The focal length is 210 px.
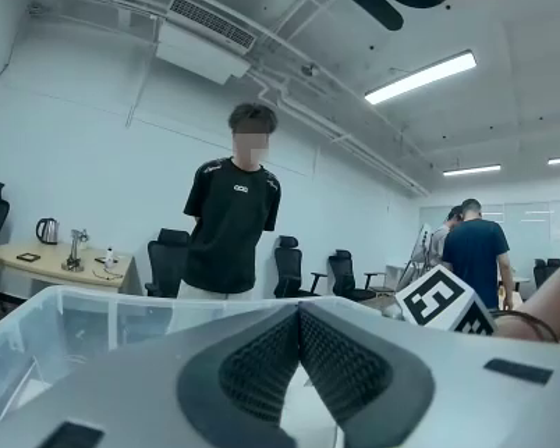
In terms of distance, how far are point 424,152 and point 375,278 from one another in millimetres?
3312

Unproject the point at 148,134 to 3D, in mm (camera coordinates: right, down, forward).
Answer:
(-1511, -975, 2059)

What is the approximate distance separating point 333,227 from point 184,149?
263.0 centimetres

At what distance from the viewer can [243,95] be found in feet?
8.658

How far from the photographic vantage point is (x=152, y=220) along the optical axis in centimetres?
216.8

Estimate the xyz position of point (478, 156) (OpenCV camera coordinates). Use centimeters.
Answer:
(494.7, -157.4, 376.6)

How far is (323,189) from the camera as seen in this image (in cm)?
348.0

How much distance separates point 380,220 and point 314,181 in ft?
6.932

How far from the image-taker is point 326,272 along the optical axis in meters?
3.534

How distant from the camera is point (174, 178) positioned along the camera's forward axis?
7.473 ft

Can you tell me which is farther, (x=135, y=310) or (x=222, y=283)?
(x=222, y=283)

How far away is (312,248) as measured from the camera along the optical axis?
3355 millimetres

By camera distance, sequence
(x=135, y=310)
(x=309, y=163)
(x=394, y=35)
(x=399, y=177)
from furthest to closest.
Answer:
1. (x=399, y=177)
2. (x=309, y=163)
3. (x=394, y=35)
4. (x=135, y=310)

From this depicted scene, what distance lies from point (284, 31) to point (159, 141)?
2.004 meters

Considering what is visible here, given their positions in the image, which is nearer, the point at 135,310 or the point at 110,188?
the point at 135,310

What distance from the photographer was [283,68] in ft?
7.368

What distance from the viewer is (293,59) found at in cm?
230.4

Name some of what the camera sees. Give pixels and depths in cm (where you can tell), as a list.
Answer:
- kettle (46, 230)
- ceiling vent (206, 22): 141.8 cm
- desk (61, 256)
